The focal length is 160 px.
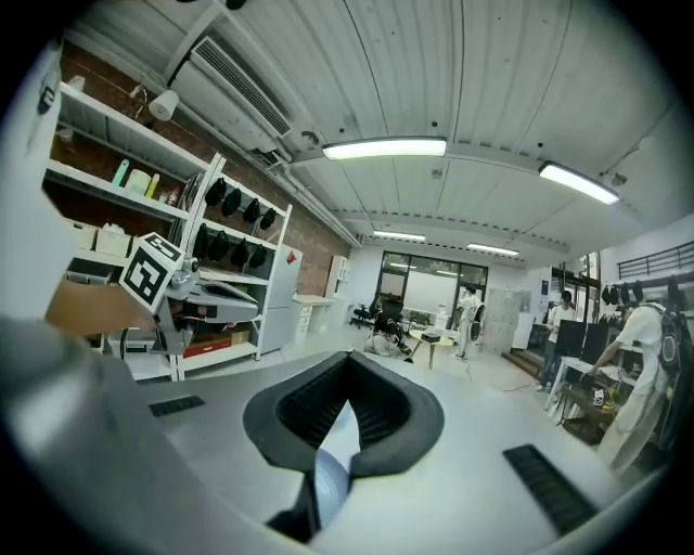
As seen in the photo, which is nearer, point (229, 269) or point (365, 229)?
point (229, 269)

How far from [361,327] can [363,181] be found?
12.368 feet

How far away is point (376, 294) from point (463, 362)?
3122 millimetres

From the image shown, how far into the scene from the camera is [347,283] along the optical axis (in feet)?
17.895

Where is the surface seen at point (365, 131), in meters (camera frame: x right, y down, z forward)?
(0.196, -1.595, 1.526)

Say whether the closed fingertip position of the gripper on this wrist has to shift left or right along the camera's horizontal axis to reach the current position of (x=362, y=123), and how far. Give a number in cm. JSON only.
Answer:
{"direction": "right", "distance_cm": 15.8}

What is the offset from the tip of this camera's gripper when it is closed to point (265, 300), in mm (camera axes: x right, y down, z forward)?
(-997, 287, 1741)

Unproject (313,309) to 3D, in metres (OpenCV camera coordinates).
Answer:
(-0.744, 0.791, 3.450)

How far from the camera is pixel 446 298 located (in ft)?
15.477

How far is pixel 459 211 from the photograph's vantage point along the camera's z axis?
8.721ft

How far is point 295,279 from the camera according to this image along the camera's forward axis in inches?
93.14

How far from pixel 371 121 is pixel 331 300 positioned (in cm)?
331.7

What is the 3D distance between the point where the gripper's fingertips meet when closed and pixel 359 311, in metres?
5.020

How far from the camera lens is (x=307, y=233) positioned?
3481 millimetres

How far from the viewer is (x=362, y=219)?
376.0 cm

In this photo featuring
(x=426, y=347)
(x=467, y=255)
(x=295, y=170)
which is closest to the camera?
(x=295, y=170)

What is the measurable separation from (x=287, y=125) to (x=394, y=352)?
3683 mm

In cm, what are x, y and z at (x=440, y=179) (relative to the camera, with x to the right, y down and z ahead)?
(132.6, -134.4, 201.1)

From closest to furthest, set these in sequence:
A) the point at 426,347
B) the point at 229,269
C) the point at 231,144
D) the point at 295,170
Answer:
the point at 231,144
the point at 229,269
the point at 295,170
the point at 426,347

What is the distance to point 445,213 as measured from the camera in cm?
287.2

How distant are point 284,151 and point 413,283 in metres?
4.861

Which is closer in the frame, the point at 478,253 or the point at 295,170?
the point at 295,170

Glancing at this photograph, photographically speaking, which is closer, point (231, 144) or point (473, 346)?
point (231, 144)

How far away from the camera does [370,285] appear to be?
210.78 inches

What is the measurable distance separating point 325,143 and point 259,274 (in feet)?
6.203

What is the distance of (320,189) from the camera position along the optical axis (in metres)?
3.133

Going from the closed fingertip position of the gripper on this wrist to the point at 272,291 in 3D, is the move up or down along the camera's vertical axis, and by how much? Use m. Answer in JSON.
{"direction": "down", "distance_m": 0.180}
